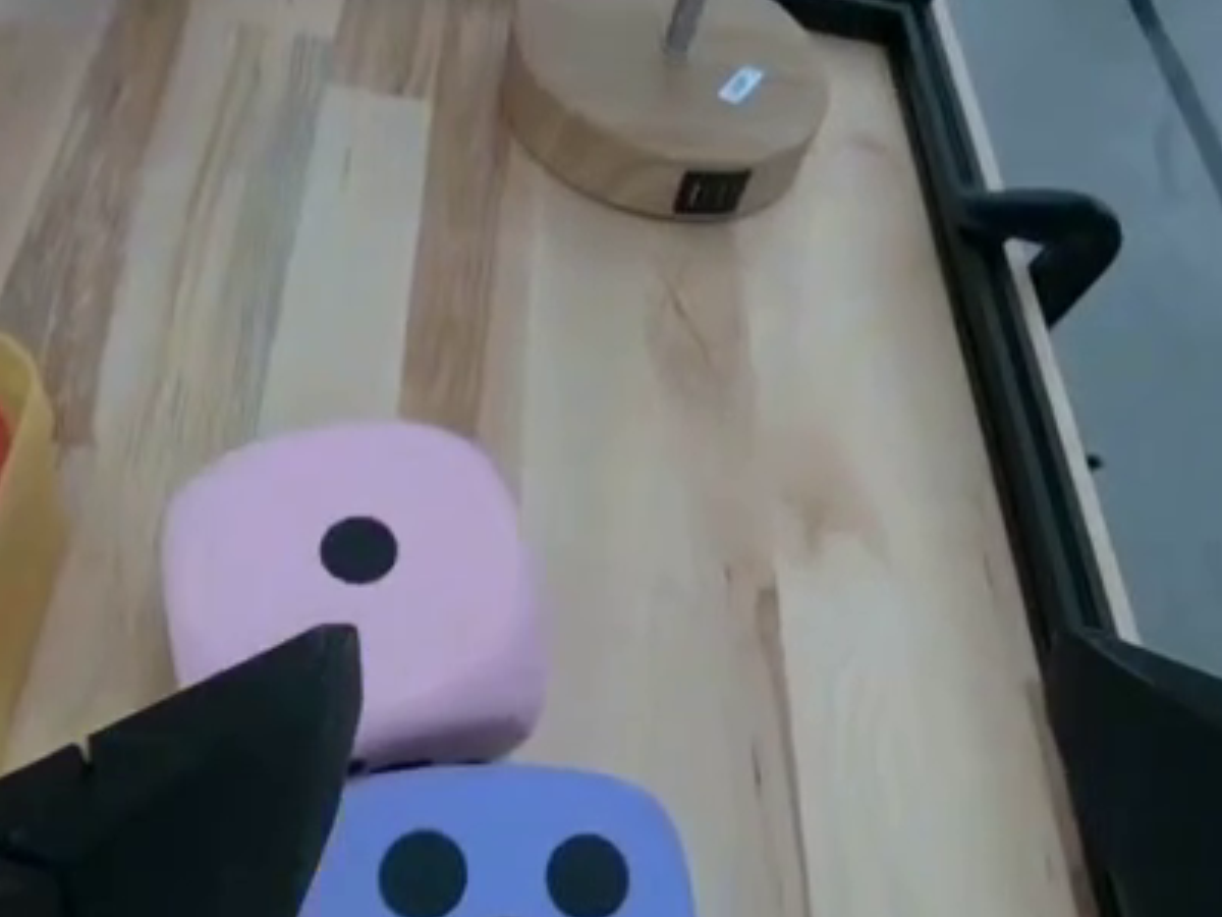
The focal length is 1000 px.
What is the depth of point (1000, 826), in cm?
31.2
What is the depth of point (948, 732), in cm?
32.5
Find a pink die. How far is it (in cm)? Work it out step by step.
Location: (346, 524)
Opposite edges: (166, 607), (532, 584)
Apparent size = √((532 − 166)² + (607 − 584)²) = 367 px
Real size ≈ 7.8 cm
Distance from the camera = focal length × real size / apparent size = 1000 × 7.8 / 367 = 21.3 cm
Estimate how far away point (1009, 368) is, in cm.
39.5
